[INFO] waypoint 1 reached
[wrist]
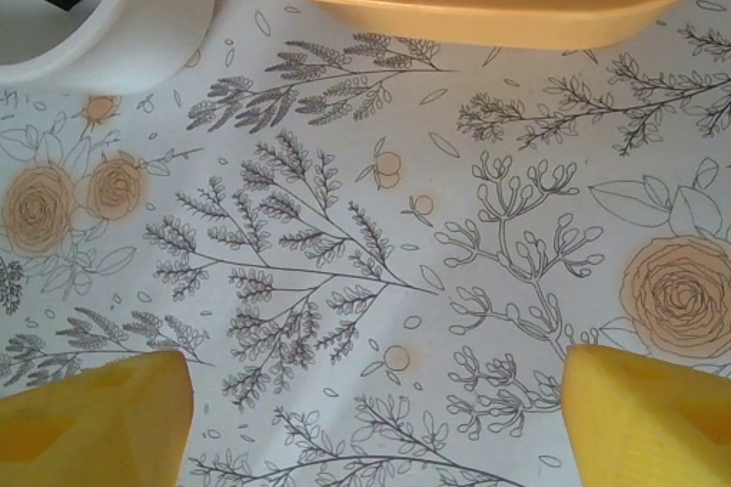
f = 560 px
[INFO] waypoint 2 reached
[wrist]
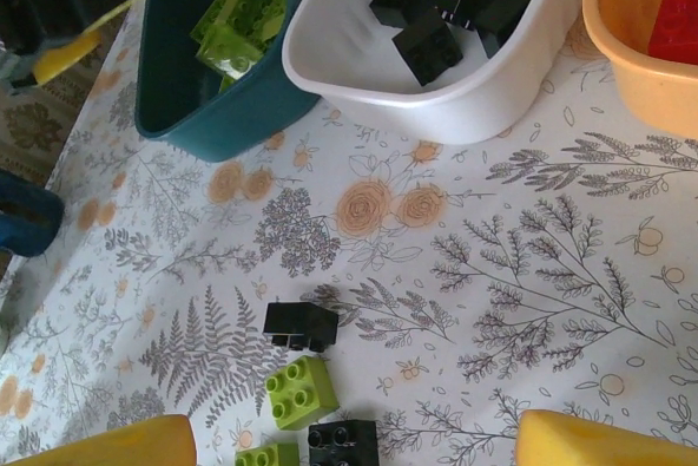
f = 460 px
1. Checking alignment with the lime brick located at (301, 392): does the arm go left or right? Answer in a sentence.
With respect to the fingers, the lime brick located at (301, 392) is located on the left.
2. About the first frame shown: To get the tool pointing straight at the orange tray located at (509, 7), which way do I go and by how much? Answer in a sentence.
The sideways and vertical offset from the gripper's axis to the orange tray located at (509, 7) is 1.3 inches right and 1.9 inches up.
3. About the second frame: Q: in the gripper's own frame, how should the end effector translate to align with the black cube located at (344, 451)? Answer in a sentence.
The horizontal and vertical correction to target the black cube located at (344, 451) is 0.1 inches left and 4.5 inches down.
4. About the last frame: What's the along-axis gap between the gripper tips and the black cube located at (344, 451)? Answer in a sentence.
Counting only the direction the gripper points, the black cube located at (344, 451) is ahead of the jaw tips by 3.9 inches.
